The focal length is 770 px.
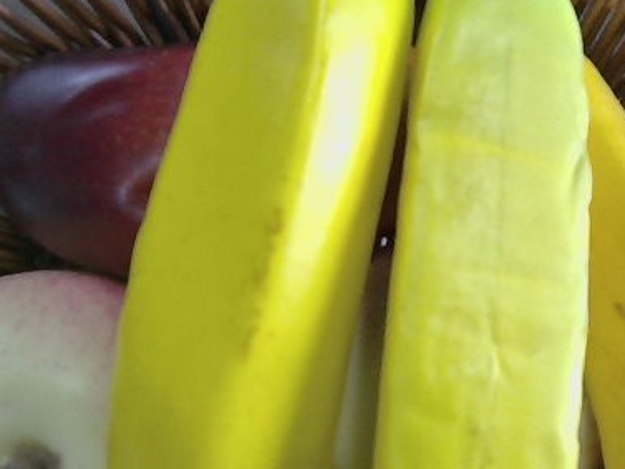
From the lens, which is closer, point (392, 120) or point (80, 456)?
point (392, 120)

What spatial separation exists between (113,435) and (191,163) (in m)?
0.050

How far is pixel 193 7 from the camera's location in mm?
207

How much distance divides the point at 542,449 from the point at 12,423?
106 millimetres

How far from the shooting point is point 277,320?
0.423 ft

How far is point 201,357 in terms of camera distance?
130mm

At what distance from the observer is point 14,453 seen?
0.163 metres

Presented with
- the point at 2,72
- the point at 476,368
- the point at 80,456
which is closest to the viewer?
the point at 476,368

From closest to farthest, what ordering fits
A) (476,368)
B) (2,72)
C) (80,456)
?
(476,368) → (80,456) → (2,72)

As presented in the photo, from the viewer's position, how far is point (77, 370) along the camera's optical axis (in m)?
0.165

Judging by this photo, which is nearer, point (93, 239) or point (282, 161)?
point (282, 161)

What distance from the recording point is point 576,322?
123mm

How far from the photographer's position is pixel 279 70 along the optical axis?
13.1 centimetres

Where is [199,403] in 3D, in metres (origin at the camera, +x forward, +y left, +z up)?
(0.130, 0.018, -0.028)

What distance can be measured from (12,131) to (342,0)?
0.089 m

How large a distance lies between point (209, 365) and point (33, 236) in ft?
0.260

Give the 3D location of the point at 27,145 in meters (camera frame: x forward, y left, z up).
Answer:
(0.179, 0.063, 0.020)

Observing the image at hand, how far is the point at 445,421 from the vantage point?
0.121 metres

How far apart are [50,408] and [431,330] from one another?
0.085 meters

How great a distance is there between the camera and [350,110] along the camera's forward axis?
0.430 ft

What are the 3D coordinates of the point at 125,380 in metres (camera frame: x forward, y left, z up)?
(0.140, 0.033, -0.026)

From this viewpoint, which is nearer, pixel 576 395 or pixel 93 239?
pixel 576 395
